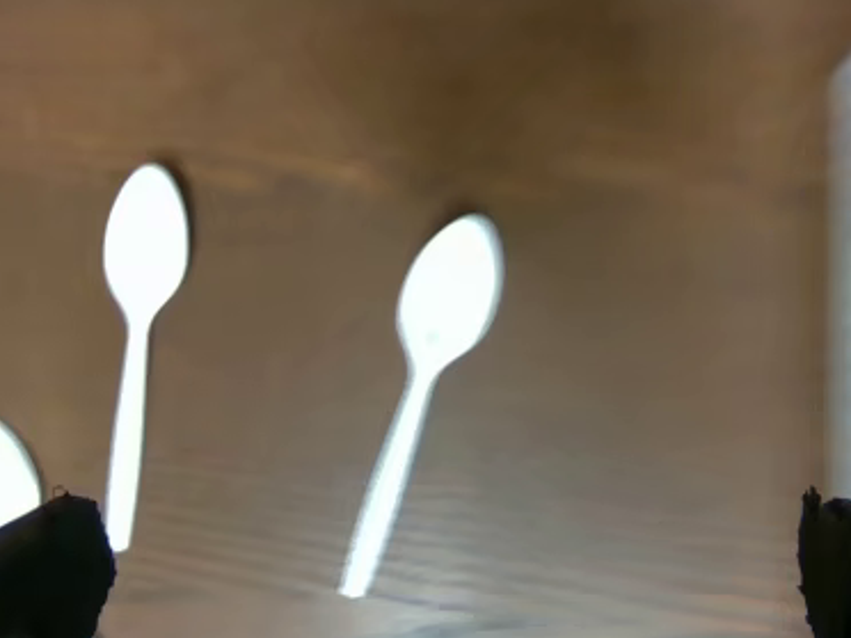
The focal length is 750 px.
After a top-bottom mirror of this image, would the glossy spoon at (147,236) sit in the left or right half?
left
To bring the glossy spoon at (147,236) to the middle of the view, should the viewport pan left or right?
left
